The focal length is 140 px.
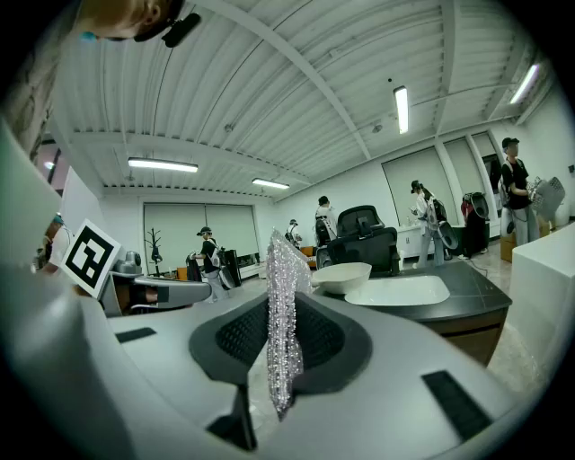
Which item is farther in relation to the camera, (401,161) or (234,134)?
(401,161)

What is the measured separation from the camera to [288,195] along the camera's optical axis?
4762 millimetres

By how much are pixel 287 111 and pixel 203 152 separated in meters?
1.520

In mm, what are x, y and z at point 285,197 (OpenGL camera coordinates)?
(-43, 1062, -4866)

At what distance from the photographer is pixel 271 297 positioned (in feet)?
0.293

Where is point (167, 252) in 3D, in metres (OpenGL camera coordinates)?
(-3.051, -0.662, -2.796)

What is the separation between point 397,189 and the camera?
2.808 metres

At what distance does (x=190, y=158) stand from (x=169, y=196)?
1.507m

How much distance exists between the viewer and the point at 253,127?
1.826 m

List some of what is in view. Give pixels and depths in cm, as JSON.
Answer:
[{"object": "pan", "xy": [340, 277], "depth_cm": 76.5}, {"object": "scrubber", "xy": [286, 269], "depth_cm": 9.7}]

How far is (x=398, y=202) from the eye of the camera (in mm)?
2826

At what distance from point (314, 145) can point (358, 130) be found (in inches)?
36.35

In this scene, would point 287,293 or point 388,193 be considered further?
point 388,193

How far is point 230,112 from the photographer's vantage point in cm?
147.1

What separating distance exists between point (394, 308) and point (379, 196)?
3.581 m

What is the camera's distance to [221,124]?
1.629 metres

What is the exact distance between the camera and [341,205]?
12.382 feet

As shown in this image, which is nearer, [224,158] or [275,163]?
[224,158]
